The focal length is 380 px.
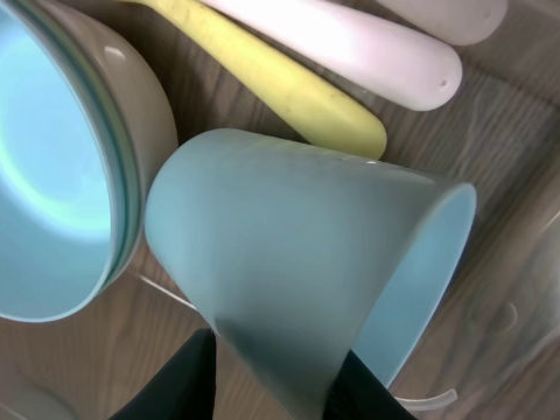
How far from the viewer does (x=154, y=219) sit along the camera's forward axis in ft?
0.402

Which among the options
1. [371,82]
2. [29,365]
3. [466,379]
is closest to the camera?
[371,82]

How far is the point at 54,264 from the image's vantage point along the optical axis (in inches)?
6.49

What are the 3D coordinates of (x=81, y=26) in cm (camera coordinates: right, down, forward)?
(-6.3, -5.8, 11.8)

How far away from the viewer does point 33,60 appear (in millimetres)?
152

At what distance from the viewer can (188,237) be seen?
10.5 cm

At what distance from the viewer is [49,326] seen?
0.251m

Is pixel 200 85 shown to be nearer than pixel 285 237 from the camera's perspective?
No

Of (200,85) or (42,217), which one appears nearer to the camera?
(200,85)

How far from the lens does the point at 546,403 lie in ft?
0.558

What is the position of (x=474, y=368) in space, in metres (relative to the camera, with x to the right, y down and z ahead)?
(0.088, 0.072, 0.173)

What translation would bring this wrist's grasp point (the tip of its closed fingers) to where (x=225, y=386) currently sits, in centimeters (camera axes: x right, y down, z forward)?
(-2.9, 7.2, 13.1)

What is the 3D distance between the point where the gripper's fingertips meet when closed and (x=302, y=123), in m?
0.080

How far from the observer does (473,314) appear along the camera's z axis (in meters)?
0.162

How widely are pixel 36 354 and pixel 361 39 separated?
299 millimetres

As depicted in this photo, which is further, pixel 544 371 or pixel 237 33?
pixel 544 371

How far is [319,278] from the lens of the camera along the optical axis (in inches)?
2.98

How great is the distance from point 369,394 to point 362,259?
0.076 ft

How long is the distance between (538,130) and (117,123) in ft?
0.453

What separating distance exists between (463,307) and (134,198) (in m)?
0.139

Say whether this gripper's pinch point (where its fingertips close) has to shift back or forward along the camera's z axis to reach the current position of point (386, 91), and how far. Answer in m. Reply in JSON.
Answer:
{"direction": "forward", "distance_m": 0.033}

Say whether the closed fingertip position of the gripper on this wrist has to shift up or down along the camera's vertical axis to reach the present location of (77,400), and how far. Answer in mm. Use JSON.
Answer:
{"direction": "down", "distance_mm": 111}

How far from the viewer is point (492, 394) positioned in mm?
176

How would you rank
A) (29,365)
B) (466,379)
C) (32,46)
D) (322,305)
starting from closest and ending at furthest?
(322,305) → (32,46) → (466,379) → (29,365)

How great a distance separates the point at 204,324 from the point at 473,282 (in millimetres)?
136

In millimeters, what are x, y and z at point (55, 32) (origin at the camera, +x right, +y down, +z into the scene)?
(-64, -51, 106)

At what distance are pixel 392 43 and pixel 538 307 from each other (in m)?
0.119
